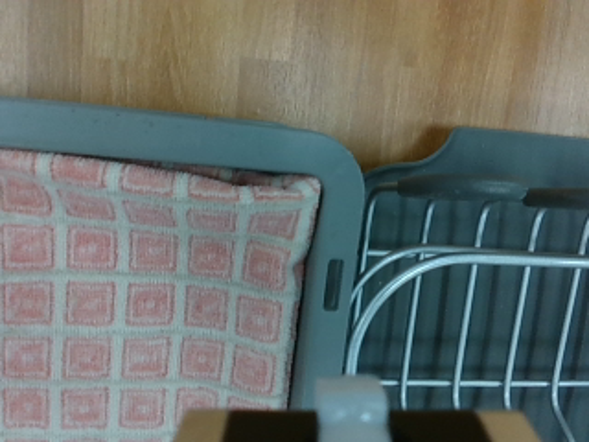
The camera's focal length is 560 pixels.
<question>What's the camera depth reading for the spot at pixel x=265, y=288?</question>
<answer>21.8 cm</answer>
<question>what depth is the spot at pixel x=135, y=52 at</question>
<answer>29.7 cm</answer>
<question>Where along the depth axis is the spot at pixel x=538, y=426, counting from the camera?</question>
<answer>35.2 cm</answer>
<question>Taking depth into account, what's the distance between the spot at pixel x=135, y=52 and the spot at pixel x=24, y=428?</question>
<answer>18.7 cm</answer>
<question>Is the spot at pixel x=24, y=428 out past 9.2 cm from the camera?</question>
<answer>Yep</answer>
<question>If you measured from the camera, would the spot at pixel x=277, y=94 or the spot at pixel x=41, y=162 be closer?</question>
<answer>The spot at pixel x=41, y=162</answer>
<question>depth from camera for the spot at pixel x=131, y=94</question>
<answer>30.1 cm</answer>
